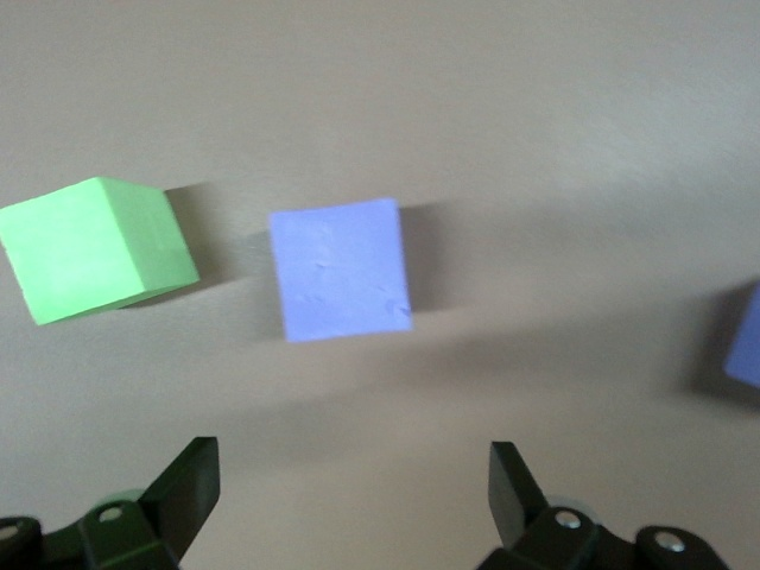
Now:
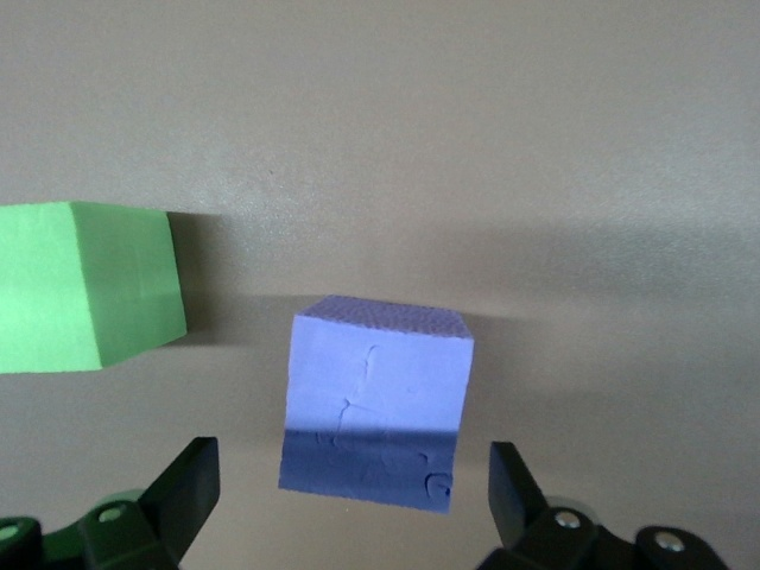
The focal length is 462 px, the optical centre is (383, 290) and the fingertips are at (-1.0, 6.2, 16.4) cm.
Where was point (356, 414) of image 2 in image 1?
[328, 272]
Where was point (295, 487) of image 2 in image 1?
[298, 338]
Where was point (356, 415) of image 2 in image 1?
[328, 272]
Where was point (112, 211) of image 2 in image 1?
[126, 185]
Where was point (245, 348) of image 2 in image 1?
[243, 279]
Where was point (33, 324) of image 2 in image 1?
[89, 272]
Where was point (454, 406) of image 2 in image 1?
[393, 248]
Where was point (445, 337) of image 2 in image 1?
[376, 202]
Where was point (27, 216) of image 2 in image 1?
[70, 194]
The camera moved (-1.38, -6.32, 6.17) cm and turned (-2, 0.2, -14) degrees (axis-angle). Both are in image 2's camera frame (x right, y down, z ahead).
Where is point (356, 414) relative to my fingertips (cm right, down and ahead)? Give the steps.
Same point in image 1: (328, 272)
Lens distortion: small
Without the rotation = (328, 272) rotated by (2, -0.2, 14) degrees = (334, 243)
Disparity in y = 243 − 414 = -171 px
Pixels from centre = 243 − 290 = -47 px
Depth = (focal length × move down − pixels from centre × move ahead) / disparity = (462 × (-6.32) − (-47) × 6.17) / (-171) = (-2919.84 − (-289.99)) / (-171) = -2629.85 / (-171) = 15.4 cm
Right of the camera = (x − centre x) × depth / focal length = (356 − 383) × 15.4 / 462 = -0.9 cm
Down from the camera = (y − centre y) × depth / focal length = (414 − 290) × 15.4 / 462 = 4.1 cm
From the fingertips = (right, down, depth) − fingertips = (-0.9, 4.1, 15.4) − (-1.0, 6.2, 16.4) = (0.1, -2.1, -1.0) cm
Is that point where the fingertips would close? no
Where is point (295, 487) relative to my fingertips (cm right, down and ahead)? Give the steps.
Same point in image 1: (298, 338)
Lens distortion: small
Without the rotation = (298, 338) rotated by (2, -0.2, 14) degrees = (289, 300)
Disparity in y = 300 − 487 = -187 px
Pixels from centre = 300 − 290 = 10 px
Depth = (focal length × move down − pixels from centre × move ahead) / disparity = (462 × (-6.32) − 10 × 6.17) / (-187) = (-2919.84 − 61.7) / (-187) = -2981.54 / (-187) = 15.9 cm
Right of the camera = (x − centre x) × depth / focal length = (295 − 383) × 15.9 / 462 = -3.0 cm
Down from the camera = (y − centre y) × depth / focal length = (487 − 290) × 15.9 / 462 = 6.8 cm
From the fingertips = (right, down, depth) − fingertips = (-3.0, 6.8, 15.9) − (-1.0, 6.2, 16.4) = (-2.0, 0.6, -0.5) cm
Is that point where the fingertips would close? maybe
